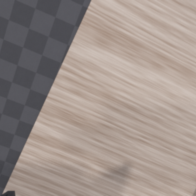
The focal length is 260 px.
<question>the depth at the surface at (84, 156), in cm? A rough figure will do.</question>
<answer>19 centimeters</answer>
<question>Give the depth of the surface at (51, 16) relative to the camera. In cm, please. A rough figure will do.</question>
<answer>16 centimeters</answer>
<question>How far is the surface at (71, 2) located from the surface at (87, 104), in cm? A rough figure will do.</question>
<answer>7 centimeters</answer>
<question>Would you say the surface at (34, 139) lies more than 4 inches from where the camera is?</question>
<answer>yes</answer>
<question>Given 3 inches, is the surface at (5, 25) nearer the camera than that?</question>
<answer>no</answer>
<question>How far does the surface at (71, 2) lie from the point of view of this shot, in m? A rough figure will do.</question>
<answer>0.15 meters</answer>
